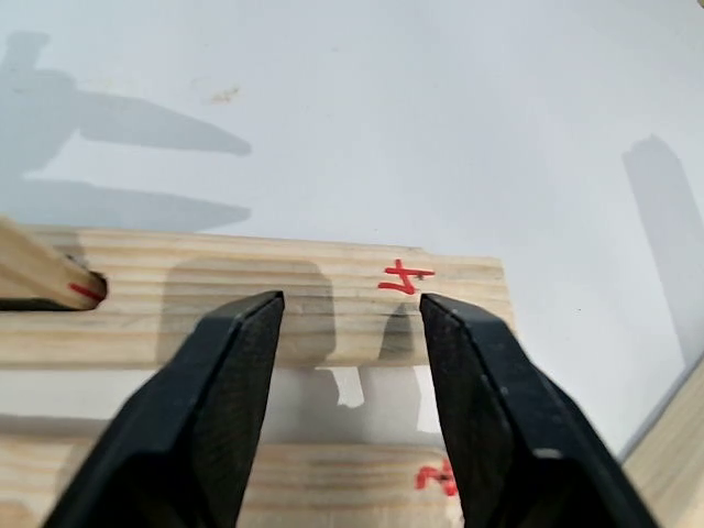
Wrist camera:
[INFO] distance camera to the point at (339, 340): 11.0 cm.
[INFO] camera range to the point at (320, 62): 16.7 cm.
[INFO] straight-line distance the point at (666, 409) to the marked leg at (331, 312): 14.8 cm.
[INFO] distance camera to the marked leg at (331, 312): 11.3 cm.
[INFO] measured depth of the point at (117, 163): 13.2 cm.
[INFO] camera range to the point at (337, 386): 11.9 cm.
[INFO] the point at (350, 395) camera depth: 11.9 cm.
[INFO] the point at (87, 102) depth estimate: 13.8 cm.
